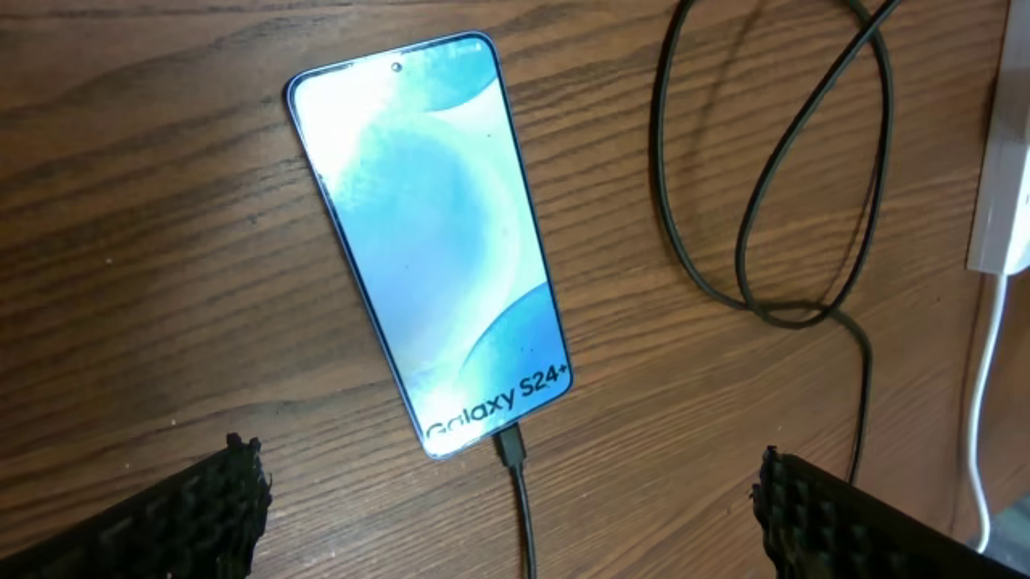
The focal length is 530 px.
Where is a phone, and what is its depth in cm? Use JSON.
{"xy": [403, 118], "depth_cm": 18.1}
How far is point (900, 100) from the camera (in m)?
0.322
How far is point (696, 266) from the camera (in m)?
0.276
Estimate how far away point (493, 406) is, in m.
0.228
